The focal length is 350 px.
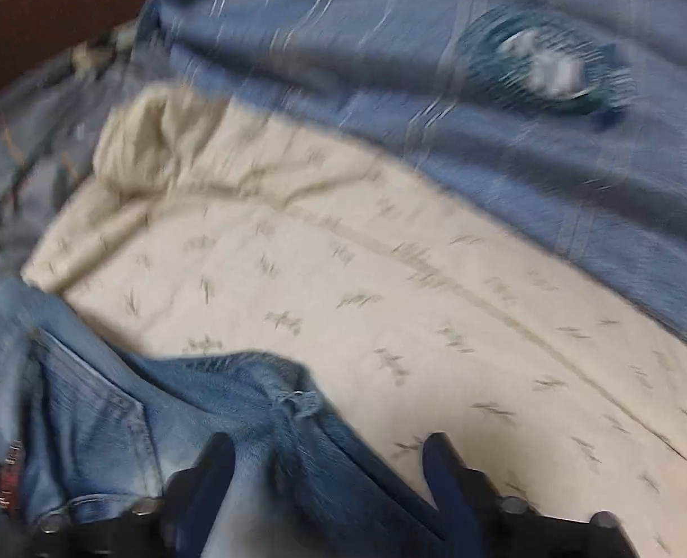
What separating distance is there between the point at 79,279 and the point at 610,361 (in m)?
0.450

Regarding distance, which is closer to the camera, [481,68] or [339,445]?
[339,445]

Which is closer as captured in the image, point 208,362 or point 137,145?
point 208,362

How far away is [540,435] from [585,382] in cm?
6.4

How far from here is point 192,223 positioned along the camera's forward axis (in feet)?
0.954

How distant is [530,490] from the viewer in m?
0.145

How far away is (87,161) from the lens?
0.274 m

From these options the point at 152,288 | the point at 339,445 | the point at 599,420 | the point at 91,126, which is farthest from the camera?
the point at 91,126

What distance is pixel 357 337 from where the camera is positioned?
0.696 ft

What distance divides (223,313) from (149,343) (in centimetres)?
5.7

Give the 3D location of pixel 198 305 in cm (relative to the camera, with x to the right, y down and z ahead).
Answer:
(-10.2, 1.6, 22.7)

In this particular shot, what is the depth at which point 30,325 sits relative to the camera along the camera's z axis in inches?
5.73

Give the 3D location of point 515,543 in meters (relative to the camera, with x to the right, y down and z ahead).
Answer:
(0.040, 0.056, 0.052)

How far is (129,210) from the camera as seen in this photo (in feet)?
0.942

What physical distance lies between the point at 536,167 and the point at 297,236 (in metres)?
0.217

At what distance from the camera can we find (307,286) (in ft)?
0.793

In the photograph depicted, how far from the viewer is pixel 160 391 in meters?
0.145

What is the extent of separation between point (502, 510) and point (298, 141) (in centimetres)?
34.9

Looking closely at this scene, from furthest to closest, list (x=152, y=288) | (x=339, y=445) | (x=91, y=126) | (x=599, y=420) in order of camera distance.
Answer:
(x=91, y=126) → (x=152, y=288) → (x=599, y=420) → (x=339, y=445)

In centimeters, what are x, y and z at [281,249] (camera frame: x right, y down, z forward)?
(-4.9, -2.4, 27.0)

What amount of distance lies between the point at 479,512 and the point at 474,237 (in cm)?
24.3

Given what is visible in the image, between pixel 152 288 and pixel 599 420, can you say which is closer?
pixel 599 420

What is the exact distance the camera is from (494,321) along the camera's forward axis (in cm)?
22.5
